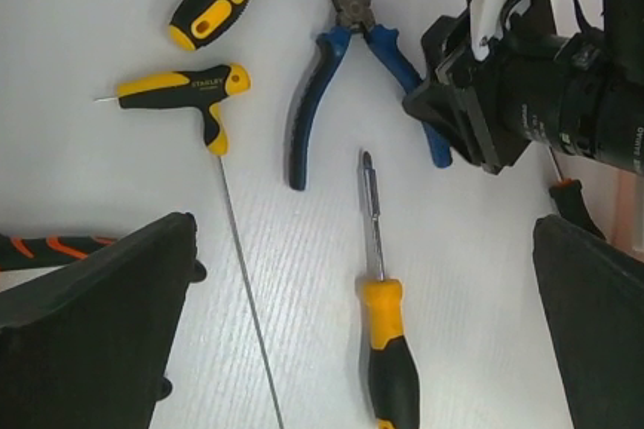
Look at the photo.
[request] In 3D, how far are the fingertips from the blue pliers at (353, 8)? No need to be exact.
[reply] 0.26 m
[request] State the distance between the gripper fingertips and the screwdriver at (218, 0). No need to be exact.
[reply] 0.24 m
